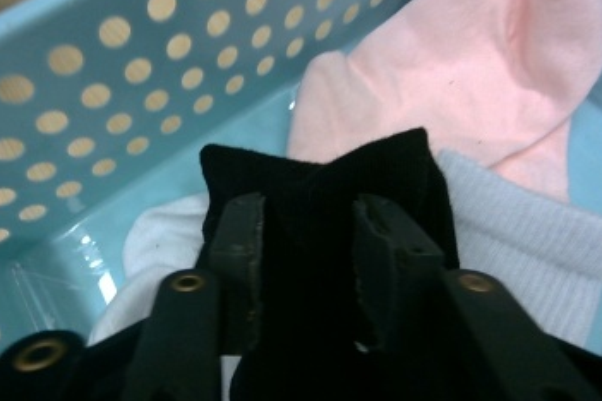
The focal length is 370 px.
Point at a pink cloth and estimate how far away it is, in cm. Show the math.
Location: (477, 67)
Edge pixels: (319, 55), (586, 95)
Apparent size = sqrt((586 - 319)^2 + (95 - 55)^2) = 270 px
Actual size ≈ 10.5 cm
Depth = focal length * actual size / apparent size = 370 * 10.5 / 270 = 14.4 cm
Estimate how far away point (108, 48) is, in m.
0.10
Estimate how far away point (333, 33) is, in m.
0.16
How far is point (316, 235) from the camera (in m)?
0.09
